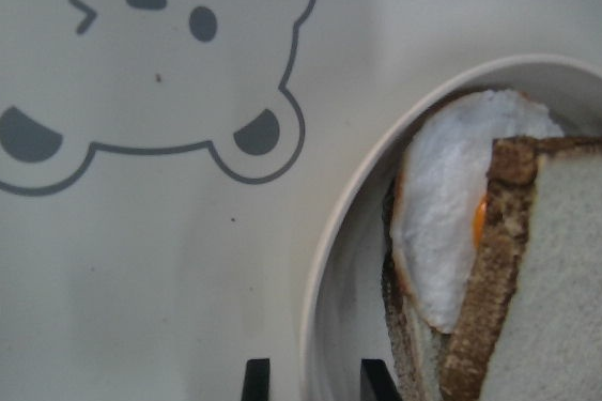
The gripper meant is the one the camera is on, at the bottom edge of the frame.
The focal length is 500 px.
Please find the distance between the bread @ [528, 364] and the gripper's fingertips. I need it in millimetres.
81 mm

